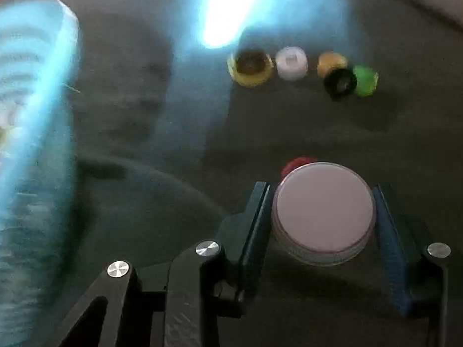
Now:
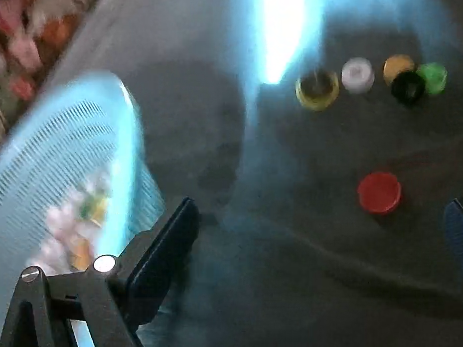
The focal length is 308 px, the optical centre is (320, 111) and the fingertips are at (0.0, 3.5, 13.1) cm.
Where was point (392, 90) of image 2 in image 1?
[324, 82]
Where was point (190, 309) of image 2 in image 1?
[77, 261]
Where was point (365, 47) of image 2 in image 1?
[303, 40]
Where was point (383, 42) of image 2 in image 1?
[321, 39]
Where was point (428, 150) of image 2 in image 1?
[349, 141]
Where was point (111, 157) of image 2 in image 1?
[32, 89]
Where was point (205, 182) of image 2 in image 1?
[117, 135]
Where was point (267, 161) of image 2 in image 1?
[186, 124]
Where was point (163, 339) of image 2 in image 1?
[47, 294]
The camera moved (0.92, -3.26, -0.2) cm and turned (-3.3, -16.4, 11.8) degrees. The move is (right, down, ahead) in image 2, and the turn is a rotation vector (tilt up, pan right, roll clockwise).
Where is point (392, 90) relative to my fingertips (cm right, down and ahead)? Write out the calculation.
Same point in image 1: (324, 82)
Lens distortion: small
Without the rotation = (324, 82) rotated by (3.3, 16.4, -11.8) degrees = (406, 53)
Parallax in y = 53 - 90 = -37 px
Pixels from centre = 53 - 111 = -58 px
Depth = (focal length * move down - pixels from centre * move ahead) / parallax = (308 * (-3.26) - (-58) * (-0.2)) / (-37) = (-1004.08 - 11.6) / (-37) = -1015.68 / (-37) = 27.5 cm
Right of the camera ~ 6.6 cm
Down from the camera ~ -2.0 cm
Offset = (right, down, depth) - fingertips = (6.6, -2.0, 27.5) - (0.0, 3.5, 13.1) = (6.6, -5.5, 14.4) cm
Is that point where the fingertips would close? no
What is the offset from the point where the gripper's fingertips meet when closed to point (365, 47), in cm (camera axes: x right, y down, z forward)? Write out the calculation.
Same point in image 1: (303, 40)
Lens distortion: small
Without the rotation = (303, 40) rotated by (3.3, 16.4, -11.8) degrees = (375, 15)
Parallax in y = 15 - 47 = -32 px
Pixels from centre = 15 - 111 = -96 px
Depth = (focal length * move down - pixels from centre * move ahead) / parallax = (308 * (-3.26) - (-96) * (-0.2)) / (-32) = (-1004.08 - 19.2) / (-32) = -1023.28 / (-32) = 32.0 cm
Right of the camera ~ 4.8 cm
Down from the camera ~ -6.8 cm
Offset = (right, down, depth) - fingertips = (4.8, -6.8, 32.0) - (0.0, 3.5, 13.1) = (4.8, -10.3, 18.9) cm
Is that point where the fingertips would close? no
